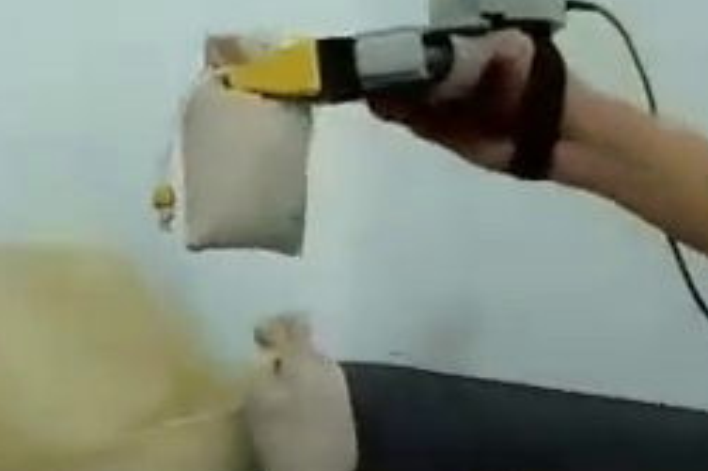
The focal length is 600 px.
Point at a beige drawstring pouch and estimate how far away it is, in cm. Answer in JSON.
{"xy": [303, 418], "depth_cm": 32.8}
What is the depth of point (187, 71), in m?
0.577
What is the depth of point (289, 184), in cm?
30.7
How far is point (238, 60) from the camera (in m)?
0.296
